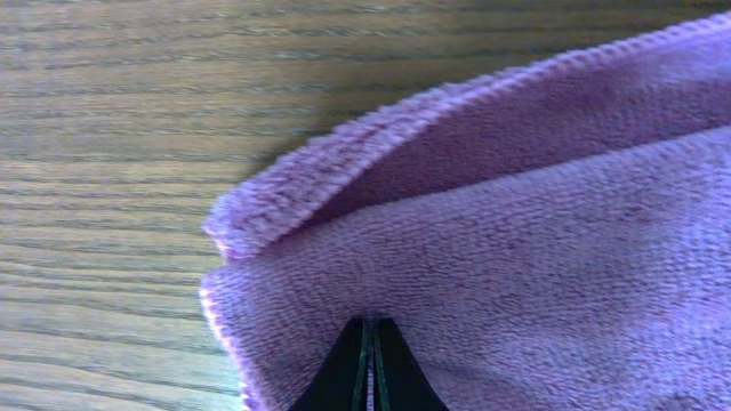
The spot at (660, 209) sits 8cm from the camera.
The spot at (328, 238) has a depth from the camera of 9cm.
From the viewpoint of this photo, the spot at (713, 288) is 9cm away.
